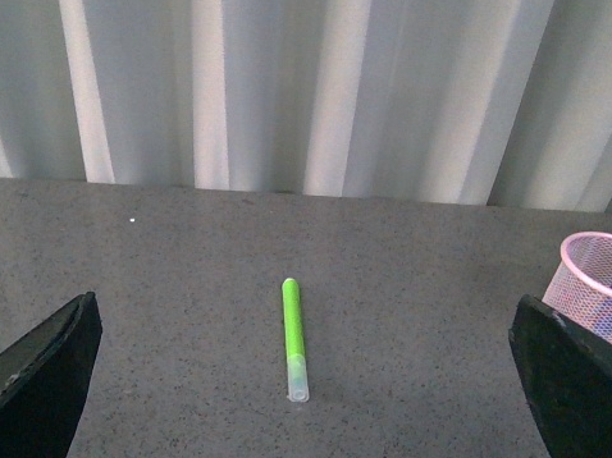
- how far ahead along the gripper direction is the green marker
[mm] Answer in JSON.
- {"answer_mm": 231}
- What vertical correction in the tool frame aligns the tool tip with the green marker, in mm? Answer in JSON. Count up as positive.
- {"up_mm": -249}
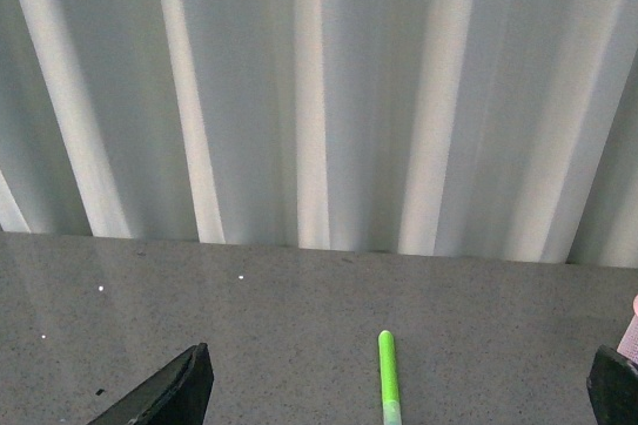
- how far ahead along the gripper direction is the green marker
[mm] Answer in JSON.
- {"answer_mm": 231}
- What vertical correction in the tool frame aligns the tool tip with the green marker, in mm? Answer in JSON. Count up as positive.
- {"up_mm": -250}
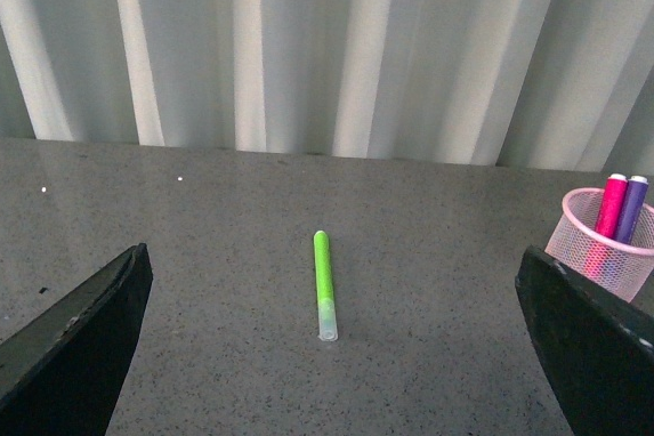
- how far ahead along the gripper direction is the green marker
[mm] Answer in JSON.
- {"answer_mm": 239}
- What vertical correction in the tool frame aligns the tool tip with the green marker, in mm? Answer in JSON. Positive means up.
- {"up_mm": -249}
